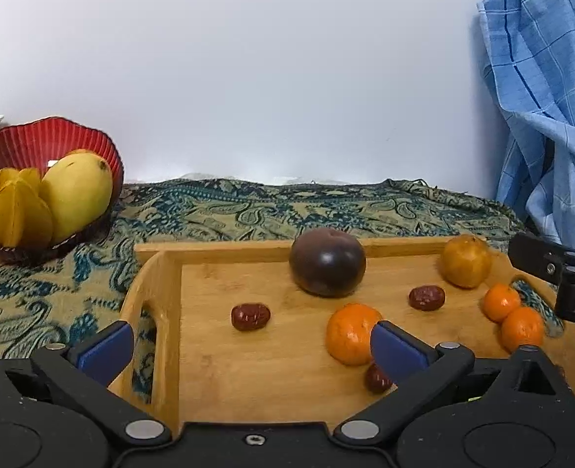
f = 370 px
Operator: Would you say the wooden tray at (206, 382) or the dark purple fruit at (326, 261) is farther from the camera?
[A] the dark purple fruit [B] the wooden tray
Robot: [A] the dark purple fruit
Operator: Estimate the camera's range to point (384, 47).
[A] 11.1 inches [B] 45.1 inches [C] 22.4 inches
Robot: [C] 22.4 inches
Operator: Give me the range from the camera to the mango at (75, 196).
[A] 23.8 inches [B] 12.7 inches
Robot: [B] 12.7 inches
